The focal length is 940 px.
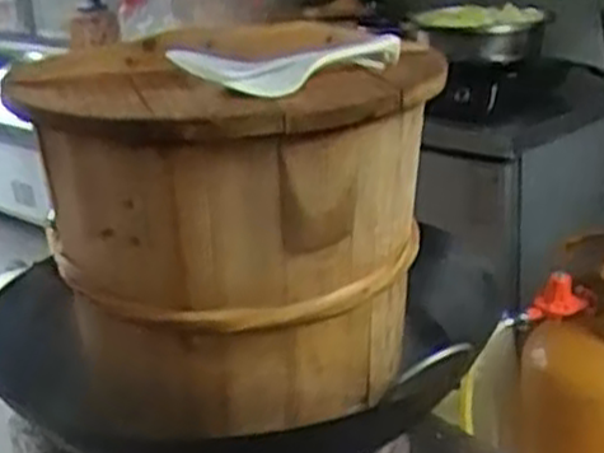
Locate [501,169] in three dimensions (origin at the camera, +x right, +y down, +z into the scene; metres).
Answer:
(0.434, -0.123, 2.018)

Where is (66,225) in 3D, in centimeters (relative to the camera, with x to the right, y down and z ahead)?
(-22.1, -0.1, 90.6)

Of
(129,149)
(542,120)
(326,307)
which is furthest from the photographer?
(542,120)

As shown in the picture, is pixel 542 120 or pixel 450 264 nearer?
pixel 450 264

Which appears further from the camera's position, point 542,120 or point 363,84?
point 542,120

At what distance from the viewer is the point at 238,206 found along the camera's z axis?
796 mm

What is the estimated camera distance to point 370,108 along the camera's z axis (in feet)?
2.65

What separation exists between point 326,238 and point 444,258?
1.195 ft

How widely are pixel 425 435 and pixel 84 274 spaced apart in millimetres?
442

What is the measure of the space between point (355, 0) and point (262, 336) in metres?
1.98

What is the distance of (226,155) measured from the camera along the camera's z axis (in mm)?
767

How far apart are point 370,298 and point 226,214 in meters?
0.20

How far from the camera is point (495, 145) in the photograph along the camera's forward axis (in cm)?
200.8

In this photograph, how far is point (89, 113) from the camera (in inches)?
31.81

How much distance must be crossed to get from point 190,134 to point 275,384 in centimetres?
27.2

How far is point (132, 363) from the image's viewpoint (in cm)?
95.8

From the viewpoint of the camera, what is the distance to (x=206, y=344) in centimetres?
87.9

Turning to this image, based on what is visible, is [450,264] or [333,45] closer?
[333,45]

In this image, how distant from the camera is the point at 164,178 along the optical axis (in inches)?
31.07

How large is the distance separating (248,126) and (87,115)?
0.14 meters

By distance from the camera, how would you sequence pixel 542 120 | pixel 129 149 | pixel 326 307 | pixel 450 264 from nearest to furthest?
pixel 129 149
pixel 326 307
pixel 450 264
pixel 542 120

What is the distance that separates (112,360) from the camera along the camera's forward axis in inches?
37.94

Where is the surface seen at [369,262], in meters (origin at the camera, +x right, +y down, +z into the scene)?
(0.064, 0.035, 0.897)
